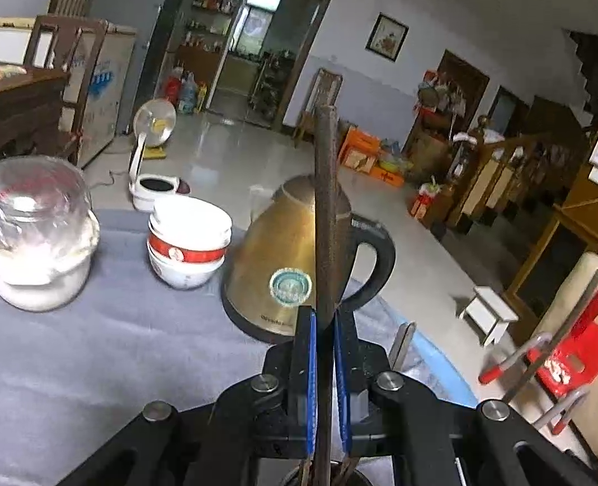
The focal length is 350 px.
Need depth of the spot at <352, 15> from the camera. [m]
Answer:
About 3.75m from the camera.
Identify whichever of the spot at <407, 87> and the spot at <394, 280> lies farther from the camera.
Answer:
It's the spot at <407, 87>.
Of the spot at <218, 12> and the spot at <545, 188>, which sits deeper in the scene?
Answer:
The farther one is the spot at <218, 12>.
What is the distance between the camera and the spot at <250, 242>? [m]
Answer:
Approximately 0.44m.
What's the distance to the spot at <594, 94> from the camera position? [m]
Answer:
It's roughly 3.15m from the lens.
